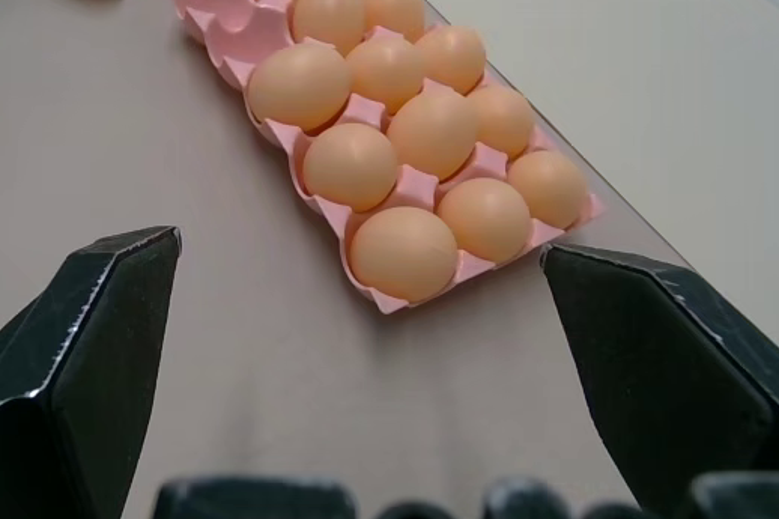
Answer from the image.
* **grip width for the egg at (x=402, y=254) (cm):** 4.2
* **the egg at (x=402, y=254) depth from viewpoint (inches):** 8.9
